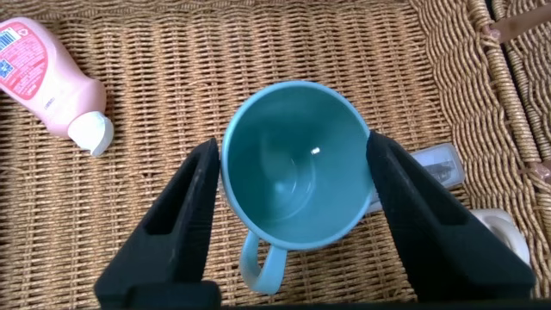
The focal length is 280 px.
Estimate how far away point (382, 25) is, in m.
0.274
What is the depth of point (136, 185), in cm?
22.3
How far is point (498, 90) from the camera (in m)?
0.204
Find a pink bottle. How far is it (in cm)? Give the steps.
Pixel: (47, 82)
Edges: (31, 111), (74, 62)
Size in the image = sqrt((74 - 31)^2 + (111 - 62)^2) = 65 px
Actual size: about 4.7 cm
Depth = focal length * actual size / size in the image = 280 * 4.7 / 65 = 20.2 cm
